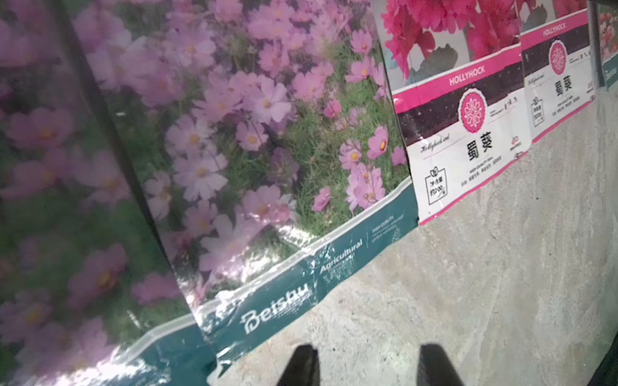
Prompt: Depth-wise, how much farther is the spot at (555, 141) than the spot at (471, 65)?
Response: 2.3 inches

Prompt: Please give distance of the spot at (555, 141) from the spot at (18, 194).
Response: 11.8 inches

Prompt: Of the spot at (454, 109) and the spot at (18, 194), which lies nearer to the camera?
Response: the spot at (18, 194)

